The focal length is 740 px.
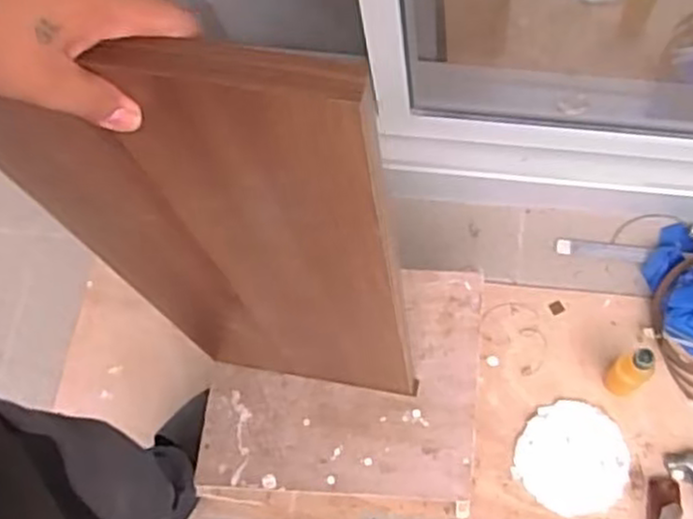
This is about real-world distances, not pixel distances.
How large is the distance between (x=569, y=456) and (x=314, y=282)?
2.400ft

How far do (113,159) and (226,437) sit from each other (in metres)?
0.545

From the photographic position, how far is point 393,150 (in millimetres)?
1232

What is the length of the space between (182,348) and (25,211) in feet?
1.380

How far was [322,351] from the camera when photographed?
0.843 m

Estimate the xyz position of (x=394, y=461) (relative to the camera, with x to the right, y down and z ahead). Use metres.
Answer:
(0.061, 0.251, 0.904)

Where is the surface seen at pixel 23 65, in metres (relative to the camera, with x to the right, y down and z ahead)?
(-0.143, -0.087, 0.356)

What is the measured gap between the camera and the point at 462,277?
97.3 cm

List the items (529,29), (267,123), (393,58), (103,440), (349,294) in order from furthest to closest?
(529,29) → (393,58) → (103,440) → (349,294) → (267,123)

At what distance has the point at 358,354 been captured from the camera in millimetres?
822

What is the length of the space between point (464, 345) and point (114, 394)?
2.090 ft

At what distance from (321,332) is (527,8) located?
0.933m

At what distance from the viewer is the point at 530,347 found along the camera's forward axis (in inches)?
48.02

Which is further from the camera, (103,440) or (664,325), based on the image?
(664,325)

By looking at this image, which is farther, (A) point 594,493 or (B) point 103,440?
(A) point 594,493

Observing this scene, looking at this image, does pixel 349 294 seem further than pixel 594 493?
No

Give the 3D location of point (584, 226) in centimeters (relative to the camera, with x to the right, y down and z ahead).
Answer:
(42.8, -6.0, 128.8)

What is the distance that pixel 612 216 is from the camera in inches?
50.34

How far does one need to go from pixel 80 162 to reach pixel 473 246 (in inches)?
35.85

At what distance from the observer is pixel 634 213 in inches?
49.94

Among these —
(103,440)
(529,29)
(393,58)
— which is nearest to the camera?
(103,440)

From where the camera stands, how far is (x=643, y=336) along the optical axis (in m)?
1.195

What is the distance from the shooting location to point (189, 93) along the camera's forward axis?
15.05 inches
